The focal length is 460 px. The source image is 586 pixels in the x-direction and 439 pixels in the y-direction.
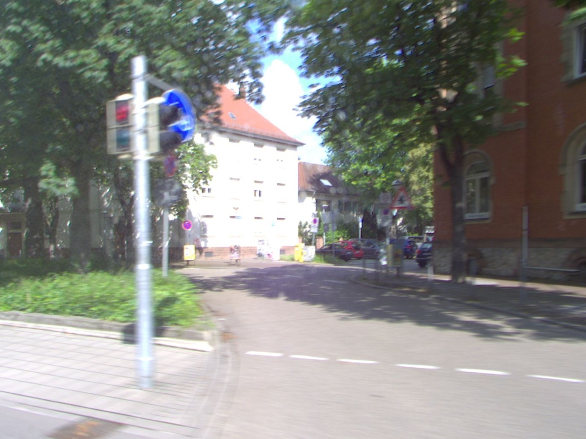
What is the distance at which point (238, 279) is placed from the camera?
1866 centimetres

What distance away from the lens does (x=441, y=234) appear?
20.1 m

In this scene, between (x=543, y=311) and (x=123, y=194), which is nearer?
(x=543, y=311)

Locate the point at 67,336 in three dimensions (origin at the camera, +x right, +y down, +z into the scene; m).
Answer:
(-3.75, 1.86, 7.31)

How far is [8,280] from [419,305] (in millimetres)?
10184

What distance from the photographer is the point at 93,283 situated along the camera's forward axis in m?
9.45

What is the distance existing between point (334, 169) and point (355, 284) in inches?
1300

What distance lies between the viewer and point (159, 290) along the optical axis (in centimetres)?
881

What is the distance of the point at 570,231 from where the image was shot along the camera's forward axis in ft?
49.6

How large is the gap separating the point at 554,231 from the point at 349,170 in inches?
1246

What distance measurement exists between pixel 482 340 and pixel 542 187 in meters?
11.1

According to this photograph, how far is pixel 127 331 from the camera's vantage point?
23.7 ft

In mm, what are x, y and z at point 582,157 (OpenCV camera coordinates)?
(9114, -1844, 15220)

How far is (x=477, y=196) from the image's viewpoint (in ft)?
61.6

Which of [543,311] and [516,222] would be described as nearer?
[543,311]

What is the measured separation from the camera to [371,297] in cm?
1236

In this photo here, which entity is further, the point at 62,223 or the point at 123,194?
the point at 62,223

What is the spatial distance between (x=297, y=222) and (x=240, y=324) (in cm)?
3464

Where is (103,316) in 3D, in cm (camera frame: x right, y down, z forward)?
(-332, 162, 775)

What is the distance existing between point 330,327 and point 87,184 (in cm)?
711

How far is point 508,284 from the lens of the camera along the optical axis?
580 inches

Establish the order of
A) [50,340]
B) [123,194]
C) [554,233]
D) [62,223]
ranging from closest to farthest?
1. [50,340]
2. [554,233]
3. [123,194]
4. [62,223]

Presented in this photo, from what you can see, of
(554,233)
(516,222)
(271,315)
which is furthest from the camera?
(516,222)
